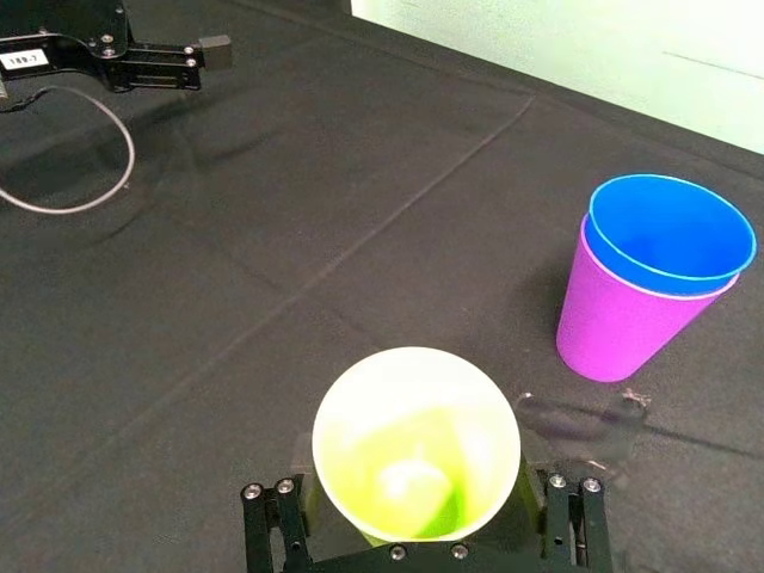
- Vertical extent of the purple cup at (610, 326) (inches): 3.1
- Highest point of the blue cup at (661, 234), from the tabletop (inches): 3.7
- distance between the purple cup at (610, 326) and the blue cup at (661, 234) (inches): 2.2
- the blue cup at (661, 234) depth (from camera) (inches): 8.8
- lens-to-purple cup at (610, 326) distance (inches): 8.2
